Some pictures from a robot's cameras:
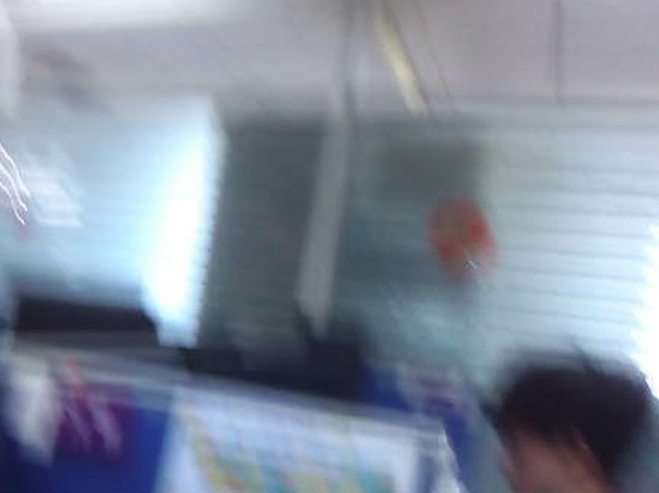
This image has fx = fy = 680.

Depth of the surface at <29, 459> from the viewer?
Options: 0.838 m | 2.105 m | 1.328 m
0.838 m
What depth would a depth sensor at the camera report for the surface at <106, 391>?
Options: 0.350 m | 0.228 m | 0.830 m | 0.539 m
0.830 m
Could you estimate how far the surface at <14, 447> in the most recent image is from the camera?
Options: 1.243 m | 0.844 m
0.844 m
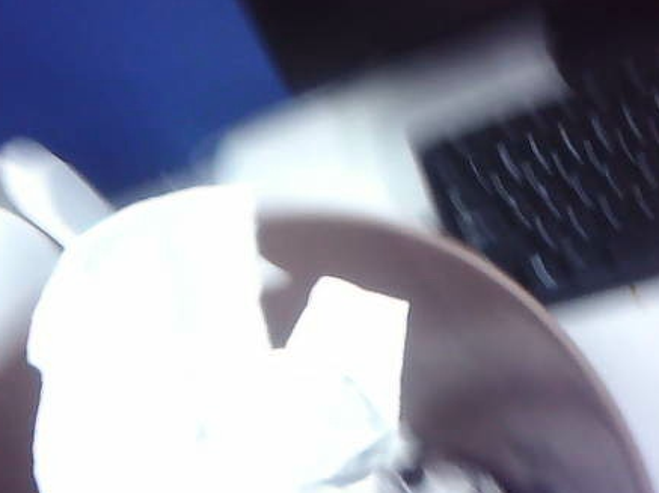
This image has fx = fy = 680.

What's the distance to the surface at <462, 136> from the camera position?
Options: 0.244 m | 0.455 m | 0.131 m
0.455 m
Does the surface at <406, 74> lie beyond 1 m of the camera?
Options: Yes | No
No
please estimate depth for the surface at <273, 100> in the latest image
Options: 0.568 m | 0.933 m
0.568 m
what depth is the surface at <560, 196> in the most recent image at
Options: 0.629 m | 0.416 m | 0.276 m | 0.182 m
0.416 m
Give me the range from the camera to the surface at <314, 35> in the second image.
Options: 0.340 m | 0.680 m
0.340 m
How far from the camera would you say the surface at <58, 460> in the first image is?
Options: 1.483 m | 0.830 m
0.830 m
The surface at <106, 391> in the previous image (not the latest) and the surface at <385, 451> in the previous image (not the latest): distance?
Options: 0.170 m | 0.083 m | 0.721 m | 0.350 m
0.350 m
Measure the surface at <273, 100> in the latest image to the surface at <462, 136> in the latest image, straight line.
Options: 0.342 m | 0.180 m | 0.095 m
0.180 m
